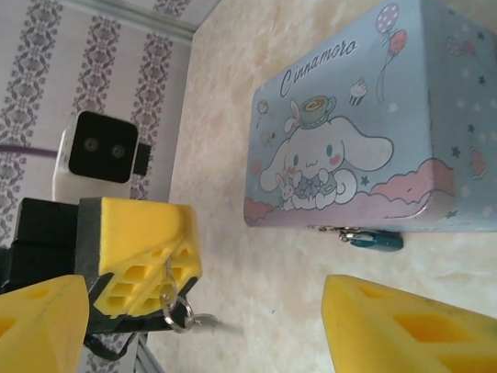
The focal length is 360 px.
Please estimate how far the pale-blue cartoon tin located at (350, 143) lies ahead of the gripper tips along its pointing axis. Around 5.0 inches.
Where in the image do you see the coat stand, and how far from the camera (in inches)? Not found.
